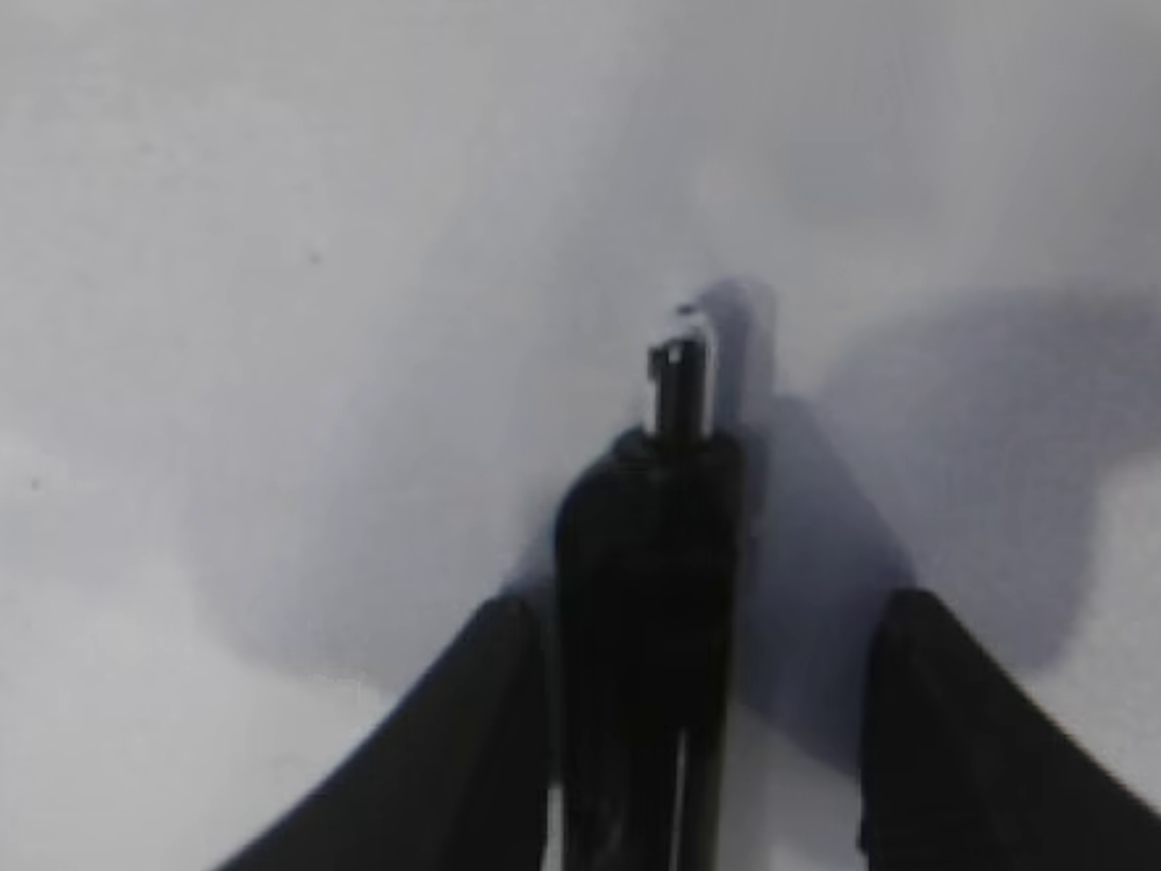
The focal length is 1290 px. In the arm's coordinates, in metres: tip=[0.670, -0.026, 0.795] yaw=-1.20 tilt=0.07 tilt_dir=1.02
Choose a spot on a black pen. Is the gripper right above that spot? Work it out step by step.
Black pen: at (648, 703)
Spot straight below the gripper: (697, 631)
Error right in the image ≈ -0.004 m
Error up in the image ≈ 0.001 m
Image right, in the arm's axes = (cos(yaw), sin(yaw)) = (cos(-1.20), sin(-1.20)) = (0.362, -0.932)
Image up, in the arm's axes = (-sin(yaw), cos(yaw)) = (0.932, 0.362)
Move = error right × image right + error up × image up = -0.004 × (0.362, -0.932) + 0.001 × (0.932, 0.362) = (-0.001, 0.004) m
Goal = tip + move = (0.670, -0.026) + (-0.001, 0.004) = (0.669, -0.022) m
Distance to move = √((-0.001)² + 0.004²) = 0.004 m
Lined up (within 0.02 m)? 0.004 < 0.02, so yes
